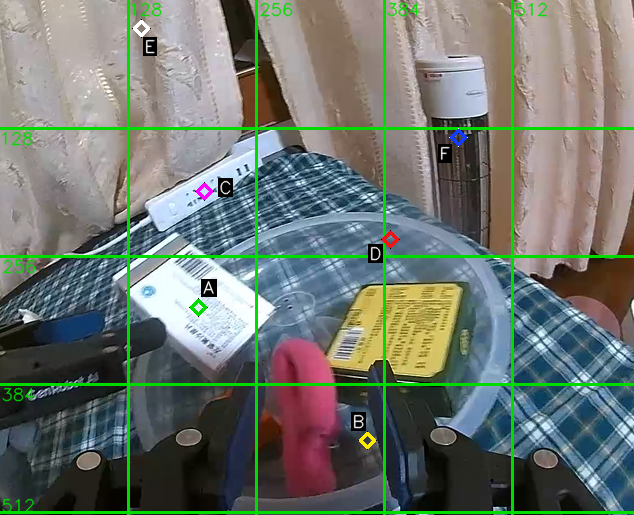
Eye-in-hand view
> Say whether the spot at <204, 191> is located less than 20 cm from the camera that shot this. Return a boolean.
False
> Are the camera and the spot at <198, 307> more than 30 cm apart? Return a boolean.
False
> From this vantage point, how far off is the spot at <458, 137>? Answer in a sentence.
The camera sees the spot at <458, 137> at a depth of 53.5 cm.
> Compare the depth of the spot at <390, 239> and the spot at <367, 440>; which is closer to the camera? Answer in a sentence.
Out of the spot at <390, 239> and the spot at <367, 440>, closest to the camera is the spot at <367, 440>.
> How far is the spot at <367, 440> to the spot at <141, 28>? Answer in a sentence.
distance from the spot at <367, 440> to the spot at <141, 28> is roughly 58.4 cm
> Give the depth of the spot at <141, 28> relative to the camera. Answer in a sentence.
Seen from the camera, the spot at <141, 28> lies at a depth of 39.7 cm.
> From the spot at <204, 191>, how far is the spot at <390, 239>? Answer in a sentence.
The 3D distance between the spot at <204, 191> and the spot at <390, 239> comes to 30.7 cm.
